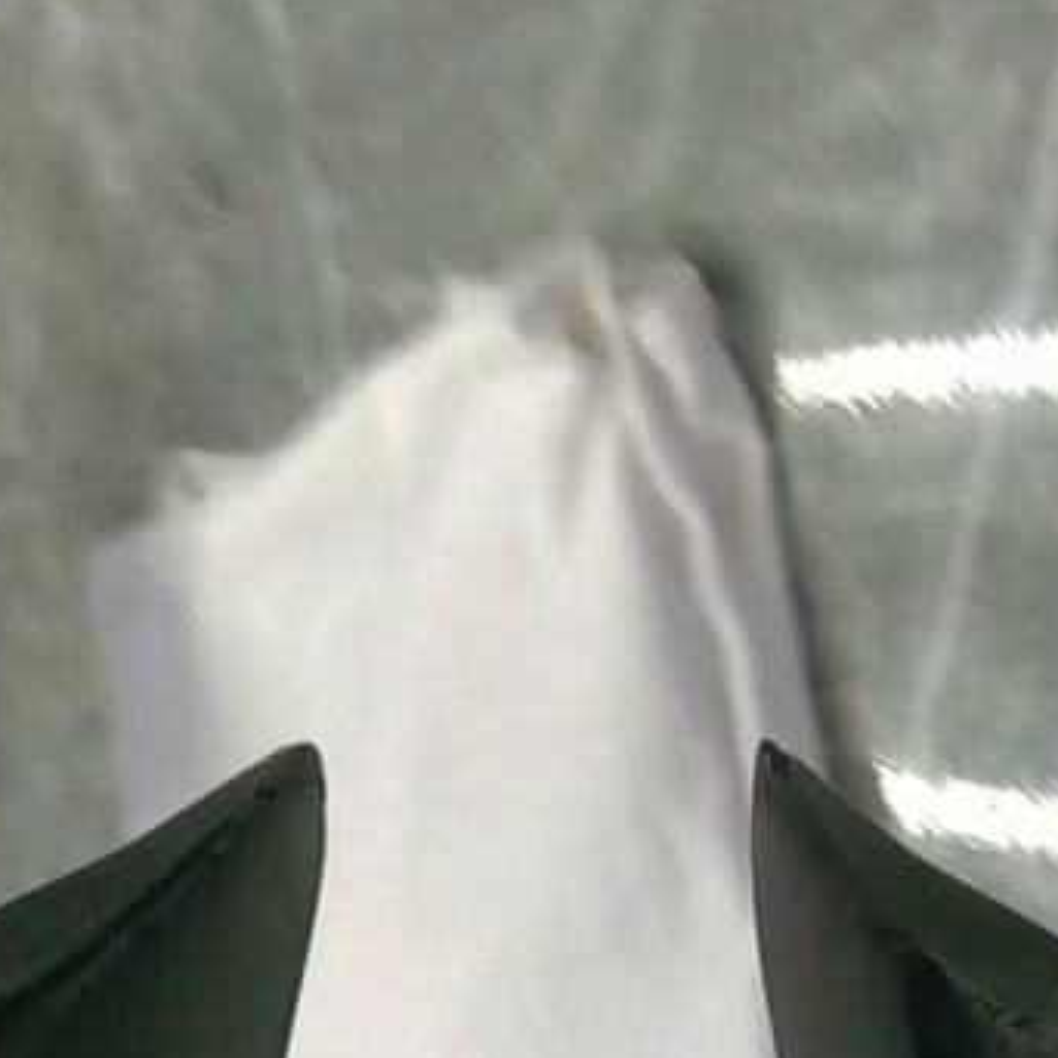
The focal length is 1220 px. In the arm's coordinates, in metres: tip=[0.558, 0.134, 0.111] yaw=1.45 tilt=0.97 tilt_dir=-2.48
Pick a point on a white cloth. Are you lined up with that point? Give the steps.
White cloth: pixel (505, 586)
Going straight down, the gripper lands at: (924, 643)
Gap right in the image: about -0.090 m
Gap up in the image: about -0.002 m
Image right, in the arm's axes = (cos(yaw), sin(yaw)) = (cos(1.45), sin(1.45)) = (0.121, 0.993)
Image up, in the arm's axes = (-sin(yaw), cos(yaw)) = (-0.993, 0.121)
Move = gap right * image right + gap up * image up = -0.090 * (0.121, 0.993) + (-0.002) * (-0.993, 0.121) = (-0.009, -0.090) m
Target = tip + move = (0.558, 0.134) + (-0.009, -0.090) = (0.549, 0.044) m
Distance to move = sqrt((-0.009)^2 + (-0.090)^2) = 0.090 m
Lined up (within 0.02 m)? 0.090 >= 0.02, so no
